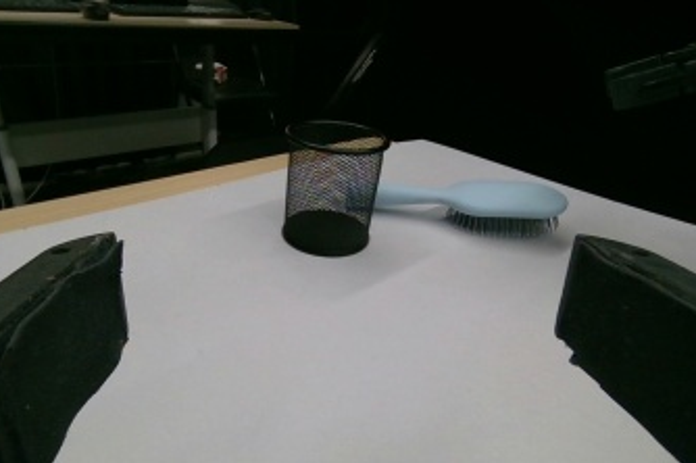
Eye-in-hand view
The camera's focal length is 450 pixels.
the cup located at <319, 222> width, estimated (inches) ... 2.9
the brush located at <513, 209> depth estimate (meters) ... 0.438
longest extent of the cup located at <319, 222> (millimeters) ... 125
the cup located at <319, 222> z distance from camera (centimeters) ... 38.8
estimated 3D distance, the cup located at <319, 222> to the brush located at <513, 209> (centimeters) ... 19.6
